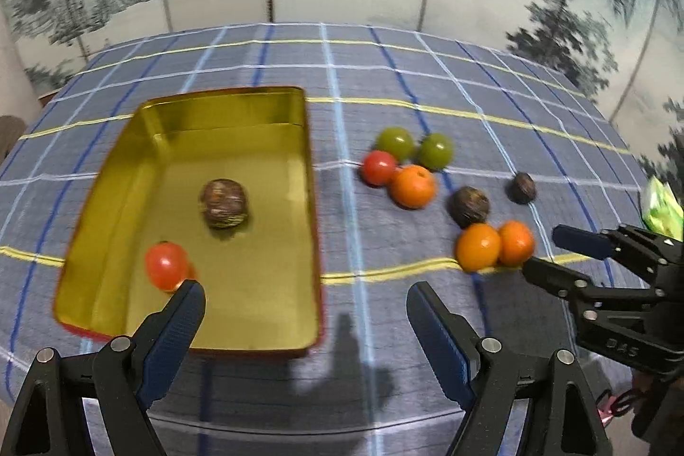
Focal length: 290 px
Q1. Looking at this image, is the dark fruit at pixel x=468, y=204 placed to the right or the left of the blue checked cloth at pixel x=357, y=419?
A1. Right.

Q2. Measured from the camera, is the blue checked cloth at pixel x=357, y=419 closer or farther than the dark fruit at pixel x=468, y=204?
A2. Closer.

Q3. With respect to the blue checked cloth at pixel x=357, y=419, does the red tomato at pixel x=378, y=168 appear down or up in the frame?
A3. Up.

